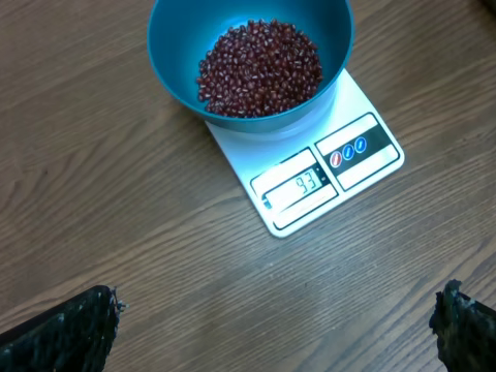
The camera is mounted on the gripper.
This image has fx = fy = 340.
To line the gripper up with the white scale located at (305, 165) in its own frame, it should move 2.4 centimeters to the right and 5.2 centimeters down.
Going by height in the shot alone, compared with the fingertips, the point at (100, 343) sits lower.
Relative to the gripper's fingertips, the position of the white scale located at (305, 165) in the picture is higher.
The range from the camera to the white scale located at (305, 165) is 32.4 centimeters.
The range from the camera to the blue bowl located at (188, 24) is 31.1 centimeters.
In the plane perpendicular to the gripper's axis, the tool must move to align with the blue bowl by 8.6 centimeters to the left and 7.2 centimeters up.
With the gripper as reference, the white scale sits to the right.
